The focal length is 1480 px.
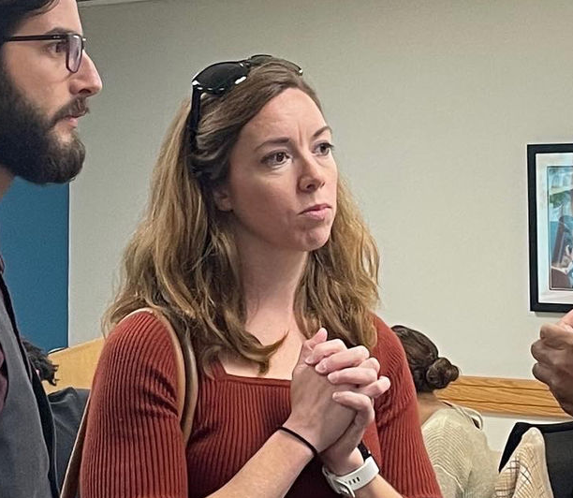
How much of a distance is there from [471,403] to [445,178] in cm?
106

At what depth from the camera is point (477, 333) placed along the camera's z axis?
6696mm

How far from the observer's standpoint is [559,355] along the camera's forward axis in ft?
5.50

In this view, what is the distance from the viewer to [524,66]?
654 centimetres

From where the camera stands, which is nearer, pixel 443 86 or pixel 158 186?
pixel 158 186

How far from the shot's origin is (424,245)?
273 inches

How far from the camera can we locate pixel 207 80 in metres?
1.99

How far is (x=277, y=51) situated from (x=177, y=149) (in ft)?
18.2

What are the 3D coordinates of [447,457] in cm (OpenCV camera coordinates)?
(48, 62, 441)

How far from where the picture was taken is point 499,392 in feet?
21.4

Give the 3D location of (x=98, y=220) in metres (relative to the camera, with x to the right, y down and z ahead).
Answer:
(-1.04, -0.16, 8.35)

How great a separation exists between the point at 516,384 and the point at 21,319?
3.03 metres

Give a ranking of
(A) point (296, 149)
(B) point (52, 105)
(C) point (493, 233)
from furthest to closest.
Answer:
(C) point (493, 233) > (A) point (296, 149) > (B) point (52, 105)

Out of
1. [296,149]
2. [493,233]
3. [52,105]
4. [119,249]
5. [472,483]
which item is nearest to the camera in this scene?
[52,105]

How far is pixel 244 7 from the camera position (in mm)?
7645

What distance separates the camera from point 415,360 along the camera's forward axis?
4.52 meters

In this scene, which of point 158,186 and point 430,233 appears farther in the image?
point 430,233

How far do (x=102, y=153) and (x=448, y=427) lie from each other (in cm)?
425

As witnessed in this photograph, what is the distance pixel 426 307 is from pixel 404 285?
0.17 m

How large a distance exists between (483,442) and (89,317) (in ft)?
13.8

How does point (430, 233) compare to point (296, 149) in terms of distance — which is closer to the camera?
point (296, 149)

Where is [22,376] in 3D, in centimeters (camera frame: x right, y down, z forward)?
(-26, 13, 147)

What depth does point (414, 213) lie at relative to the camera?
275 inches
